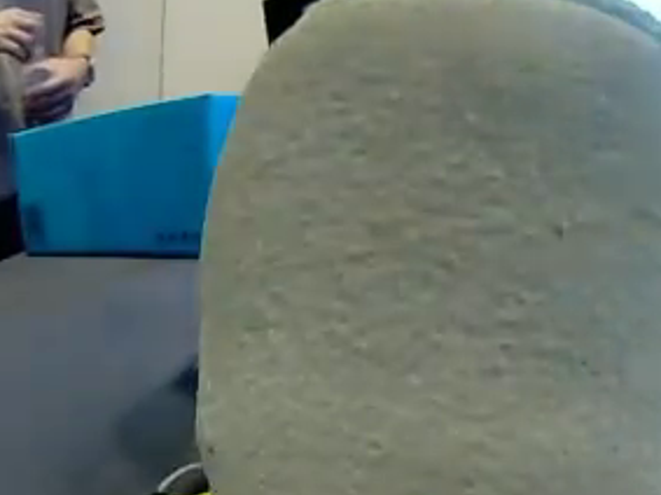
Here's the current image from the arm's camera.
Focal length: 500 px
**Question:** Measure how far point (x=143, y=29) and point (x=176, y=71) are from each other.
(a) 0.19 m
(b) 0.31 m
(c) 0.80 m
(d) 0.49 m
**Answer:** b

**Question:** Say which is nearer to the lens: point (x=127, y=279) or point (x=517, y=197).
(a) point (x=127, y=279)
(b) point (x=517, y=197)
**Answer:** b

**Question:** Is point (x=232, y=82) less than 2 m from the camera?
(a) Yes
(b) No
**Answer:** b

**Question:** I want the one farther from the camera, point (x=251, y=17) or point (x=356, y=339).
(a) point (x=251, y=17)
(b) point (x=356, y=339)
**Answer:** a

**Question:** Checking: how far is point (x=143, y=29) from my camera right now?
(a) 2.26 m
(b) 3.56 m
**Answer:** a

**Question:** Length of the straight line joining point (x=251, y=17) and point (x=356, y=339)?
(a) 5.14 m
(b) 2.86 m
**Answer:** b

